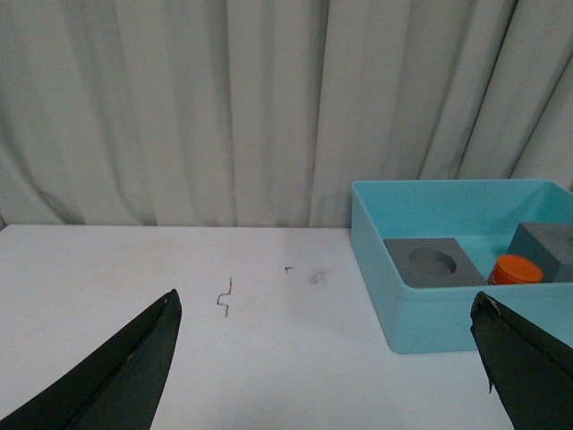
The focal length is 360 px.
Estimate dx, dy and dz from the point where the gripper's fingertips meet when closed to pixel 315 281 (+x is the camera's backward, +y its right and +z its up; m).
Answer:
(-0.391, 0.032, -0.063)

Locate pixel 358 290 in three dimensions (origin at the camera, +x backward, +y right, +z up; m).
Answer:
(-0.479, 0.097, -0.094)

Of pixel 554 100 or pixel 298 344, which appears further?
pixel 554 100

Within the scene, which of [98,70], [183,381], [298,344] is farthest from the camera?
[98,70]

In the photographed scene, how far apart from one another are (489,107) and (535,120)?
0.086 metres

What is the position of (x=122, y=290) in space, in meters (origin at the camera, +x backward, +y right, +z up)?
(-0.473, -0.218, -0.094)

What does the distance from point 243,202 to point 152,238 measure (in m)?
0.157

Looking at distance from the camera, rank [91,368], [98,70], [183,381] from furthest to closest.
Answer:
[98,70] → [183,381] → [91,368]

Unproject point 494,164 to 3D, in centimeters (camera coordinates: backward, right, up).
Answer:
(-54.0, 31.8, 8.5)

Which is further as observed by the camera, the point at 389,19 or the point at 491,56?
the point at 491,56

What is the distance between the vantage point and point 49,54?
43.6cm

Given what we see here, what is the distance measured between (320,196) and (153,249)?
0.271 m

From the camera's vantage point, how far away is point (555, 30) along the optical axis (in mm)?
430

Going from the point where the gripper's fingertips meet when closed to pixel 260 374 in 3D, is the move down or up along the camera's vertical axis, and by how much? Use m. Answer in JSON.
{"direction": "down", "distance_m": 0.139}

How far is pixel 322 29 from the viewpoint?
437 millimetres

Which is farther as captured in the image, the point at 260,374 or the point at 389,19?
the point at 389,19

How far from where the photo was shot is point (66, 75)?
17.72 inches

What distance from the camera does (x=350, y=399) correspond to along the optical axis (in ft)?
1.146

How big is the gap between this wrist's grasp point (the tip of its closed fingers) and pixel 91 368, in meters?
0.058

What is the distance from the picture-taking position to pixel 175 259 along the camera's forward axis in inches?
20.87

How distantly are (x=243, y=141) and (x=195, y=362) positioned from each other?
291 millimetres

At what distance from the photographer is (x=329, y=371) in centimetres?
37.6

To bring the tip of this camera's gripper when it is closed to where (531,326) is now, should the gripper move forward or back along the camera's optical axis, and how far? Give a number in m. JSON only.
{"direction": "back", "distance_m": 0.017}

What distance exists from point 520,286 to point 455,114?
0.261 metres

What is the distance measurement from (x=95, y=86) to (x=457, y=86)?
0.478m

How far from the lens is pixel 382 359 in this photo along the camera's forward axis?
38.8cm

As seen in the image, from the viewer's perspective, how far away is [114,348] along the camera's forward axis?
7.5cm
